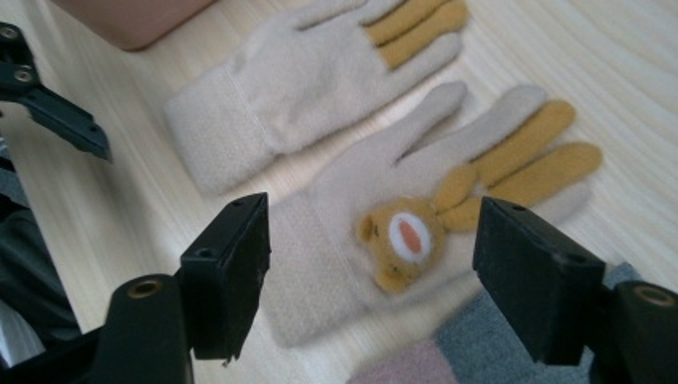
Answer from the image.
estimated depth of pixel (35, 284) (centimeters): 32.4
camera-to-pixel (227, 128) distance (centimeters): 21.0
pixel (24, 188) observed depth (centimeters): 24.5
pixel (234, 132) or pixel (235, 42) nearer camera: pixel (234, 132)
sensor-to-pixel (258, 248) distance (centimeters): 9.1
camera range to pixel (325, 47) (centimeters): 20.9
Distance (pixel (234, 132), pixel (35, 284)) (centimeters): 27.7
